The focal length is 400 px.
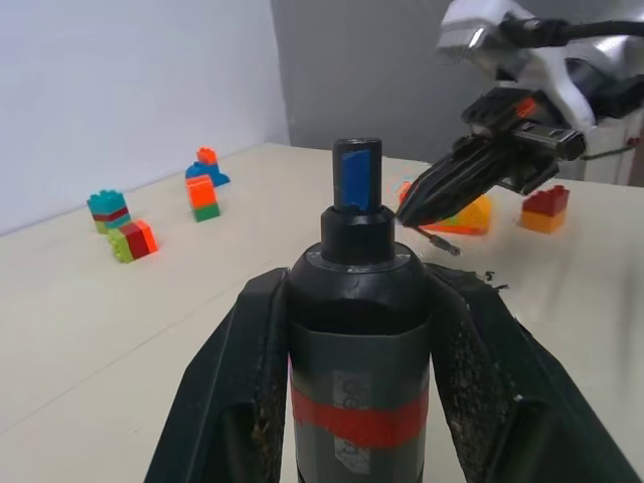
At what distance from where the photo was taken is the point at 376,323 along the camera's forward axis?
3.14 inches

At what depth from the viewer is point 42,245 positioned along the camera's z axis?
1.578 ft

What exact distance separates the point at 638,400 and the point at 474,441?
0.205 m

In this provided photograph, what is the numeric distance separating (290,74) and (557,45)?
0.711 meters

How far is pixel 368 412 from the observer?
0.275ft

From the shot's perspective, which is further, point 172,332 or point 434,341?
point 172,332

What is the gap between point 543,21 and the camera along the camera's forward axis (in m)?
0.183

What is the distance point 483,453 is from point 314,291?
4.2 cm

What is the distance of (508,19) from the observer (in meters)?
0.190

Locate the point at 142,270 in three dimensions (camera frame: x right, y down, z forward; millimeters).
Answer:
(-181, 27, 398)

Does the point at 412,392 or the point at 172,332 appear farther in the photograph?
the point at 172,332

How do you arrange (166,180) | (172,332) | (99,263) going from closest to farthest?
(172,332) → (99,263) → (166,180)

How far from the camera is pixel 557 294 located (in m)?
0.294

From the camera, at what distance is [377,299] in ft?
0.261

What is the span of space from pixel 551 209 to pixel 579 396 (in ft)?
1.194

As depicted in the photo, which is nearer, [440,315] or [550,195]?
[440,315]

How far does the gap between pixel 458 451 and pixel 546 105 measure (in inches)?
8.40

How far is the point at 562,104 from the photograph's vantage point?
0.713 feet

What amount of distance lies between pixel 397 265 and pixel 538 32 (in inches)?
6.58

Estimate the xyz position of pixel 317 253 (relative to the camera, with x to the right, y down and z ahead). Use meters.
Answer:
(-0.001, 0.002, 0.090)

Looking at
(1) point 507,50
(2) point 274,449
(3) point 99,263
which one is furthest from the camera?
(3) point 99,263

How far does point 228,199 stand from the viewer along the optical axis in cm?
55.0

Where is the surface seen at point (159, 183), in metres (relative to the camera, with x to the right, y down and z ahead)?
(-0.272, -0.100, 0.659)
